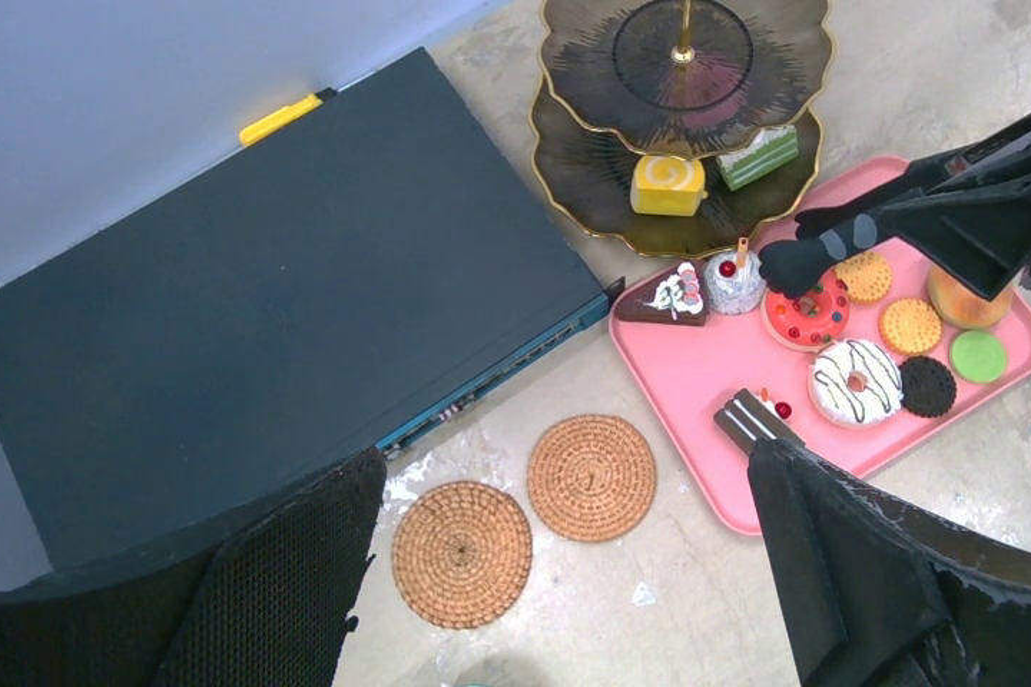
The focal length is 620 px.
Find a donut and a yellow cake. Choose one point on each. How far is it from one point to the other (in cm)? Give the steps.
Donut: at (804, 321), depth: about 47.8 cm
Yellow cake: at (669, 179), depth: about 49.7 cm
Gap in the image plane: about 15.4 cm
Depth gap = 49.7 - 47.8 = 1.9 cm
Total distance = sqrt(gap in the image plane^2 + depth gap^2) = sqrt(15.4^2 + 1.9^2) = 15.5 cm
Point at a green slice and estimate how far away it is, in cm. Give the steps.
Location: (977, 349)
Edges: (950, 357), (1007, 357)
Apparent size = 1007 - 950 = 57 px
Physical size: about 4.5 cm
Distance from the camera = focal length * physical size / apparent size = 620 * 4.5 / 57 = 48.9 cm
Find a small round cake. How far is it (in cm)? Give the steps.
Location: (732, 285)
Edges: (728, 252), (742, 312)
Apparent size = sqrt((742 - 728)^2 + (312 - 252)^2) = 62 px
Physical size: about 4.9 cm
Distance from the camera = focal length * physical size / apparent size = 620 * 4.9 / 62 = 49.0 cm
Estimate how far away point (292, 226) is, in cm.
50.3
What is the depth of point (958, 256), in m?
0.35
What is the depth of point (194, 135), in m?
0.56
